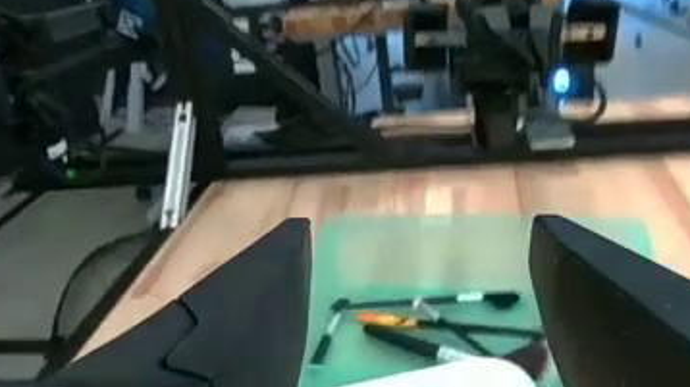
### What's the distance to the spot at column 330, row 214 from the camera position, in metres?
0.686m

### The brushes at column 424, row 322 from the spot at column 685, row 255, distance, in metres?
0.237m

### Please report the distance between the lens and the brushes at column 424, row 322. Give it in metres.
0.497m

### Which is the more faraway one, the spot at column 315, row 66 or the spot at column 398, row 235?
the spot at column 315, row 66

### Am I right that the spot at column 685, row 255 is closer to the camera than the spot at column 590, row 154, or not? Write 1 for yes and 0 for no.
1

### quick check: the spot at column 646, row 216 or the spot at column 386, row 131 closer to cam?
the spot at column 646, row 216

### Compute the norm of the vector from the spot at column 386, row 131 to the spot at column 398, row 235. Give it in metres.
0.278m

